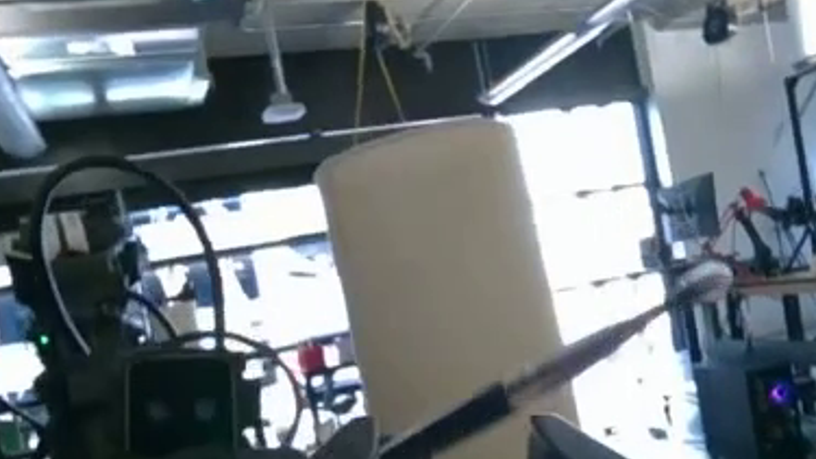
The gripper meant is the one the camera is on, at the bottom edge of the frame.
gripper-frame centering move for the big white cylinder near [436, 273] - Right: 1.3 cm, down: 7.4 cm.
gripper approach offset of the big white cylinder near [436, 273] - 35.7 cm.
